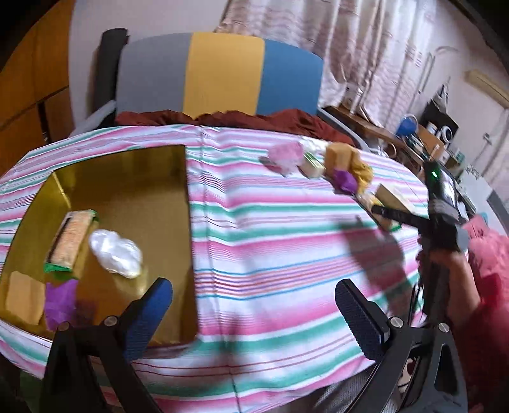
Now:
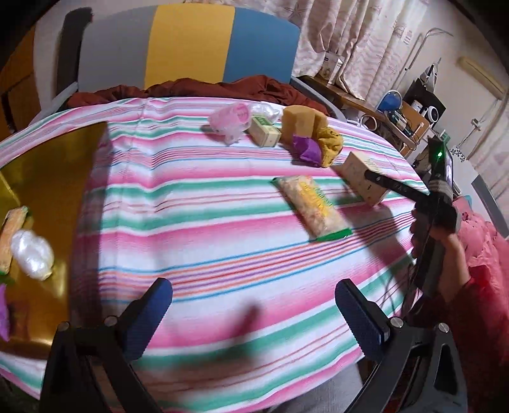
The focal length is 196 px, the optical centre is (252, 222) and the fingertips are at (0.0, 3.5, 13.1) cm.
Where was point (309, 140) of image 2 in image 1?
[347, 173]
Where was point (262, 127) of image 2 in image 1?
[311, 162]
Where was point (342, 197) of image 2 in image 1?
[376, 221]
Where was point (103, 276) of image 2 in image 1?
[200, 276]
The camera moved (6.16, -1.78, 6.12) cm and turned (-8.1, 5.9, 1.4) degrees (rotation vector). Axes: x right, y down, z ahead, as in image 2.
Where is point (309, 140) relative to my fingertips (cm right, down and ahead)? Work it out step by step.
Same point in image 1: (347, 173)
Lens distortion: too large to triangulate
Depth ≈ 30.8 cm
Right of the camera ≈ 9.8 cm
Down from the camera ≈ -14.1 cm
From the fingertips = (right, down, depth) - fingertips = (9.8, -14.1, 30.8) - (0.0, 3.5, 13.1) = (9.8, -17.6, 17.7) cm
Would closing now pinch that exact spot? no
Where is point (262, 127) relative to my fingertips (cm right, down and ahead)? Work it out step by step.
Same point in image 1: (311, 162)
Lens distortion: too large to triangulate
Depth ≈ 30.5 cm
Right of the camera ≈ 1.6 cm
Down from the camera ≈ -16.1 cm
From the fingertips = (right, down, depth) - fingertips = (1.6, -16.1, 30.5) - (0.0, 3.5, 13.1) = (1.6, -19.6, 17.4) cm
Would closing now pinch that exact spot? no
